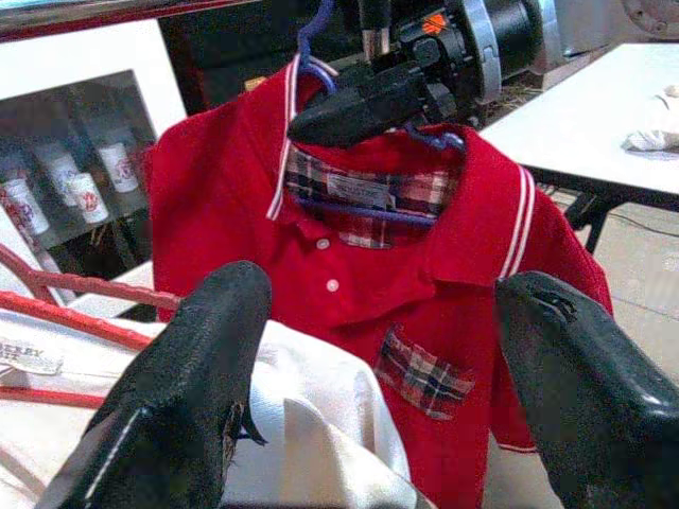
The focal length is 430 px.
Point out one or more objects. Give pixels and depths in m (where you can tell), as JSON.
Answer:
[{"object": "white table", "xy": [593, 127]}, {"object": "red shirt", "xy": [351, 243], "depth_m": 0.361}]

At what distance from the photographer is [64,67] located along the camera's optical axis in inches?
23.96

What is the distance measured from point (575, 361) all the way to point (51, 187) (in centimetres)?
86.1

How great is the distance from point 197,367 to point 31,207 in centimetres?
82.8

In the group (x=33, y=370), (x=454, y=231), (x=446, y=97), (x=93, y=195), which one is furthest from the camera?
(x=93, y=195)

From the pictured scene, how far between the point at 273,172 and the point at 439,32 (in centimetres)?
16.6

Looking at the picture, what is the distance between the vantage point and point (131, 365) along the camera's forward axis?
66 mm

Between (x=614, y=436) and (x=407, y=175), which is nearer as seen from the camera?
(x=614, y=436)

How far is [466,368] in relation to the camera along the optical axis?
1.189 feet

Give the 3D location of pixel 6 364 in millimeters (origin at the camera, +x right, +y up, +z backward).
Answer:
(-120, -40, -154)

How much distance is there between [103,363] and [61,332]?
0.063 feet

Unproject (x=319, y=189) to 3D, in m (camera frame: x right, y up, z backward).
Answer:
(-0.019, 0.051, -0.344)

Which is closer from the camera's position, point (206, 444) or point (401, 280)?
point (206, 444)

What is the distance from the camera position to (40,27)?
0.158 metres

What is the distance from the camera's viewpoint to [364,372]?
7.54 inches

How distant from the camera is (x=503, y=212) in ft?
0.932

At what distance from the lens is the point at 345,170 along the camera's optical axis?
1.083 ft

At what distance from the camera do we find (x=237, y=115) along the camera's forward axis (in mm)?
330
